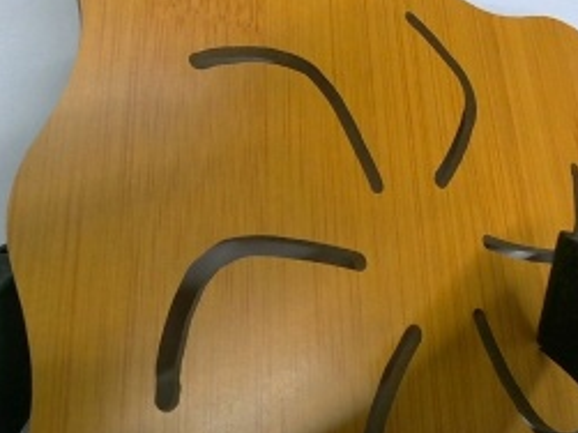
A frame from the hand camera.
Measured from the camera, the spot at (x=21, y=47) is 4.4 in away.
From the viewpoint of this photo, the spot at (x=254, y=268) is 3.2 in away.
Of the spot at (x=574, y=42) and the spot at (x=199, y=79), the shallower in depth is the spot at (x=199, y=79).
